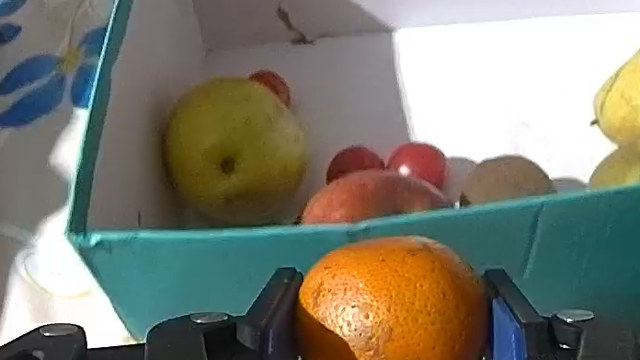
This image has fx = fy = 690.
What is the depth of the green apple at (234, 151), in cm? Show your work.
Actual size: about 6.0 cm
Edge pixels: (163, 154), (308, 149)
Size in the image = sqrt((308 - 163)^2 + (154 - 149)^2) = 145 px
Depth = focal length * actual size / size in the image = 690 * 6.0 / 145 = 28.6 cm
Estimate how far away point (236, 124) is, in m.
0.27
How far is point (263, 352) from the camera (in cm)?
10.3
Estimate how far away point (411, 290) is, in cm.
12.3
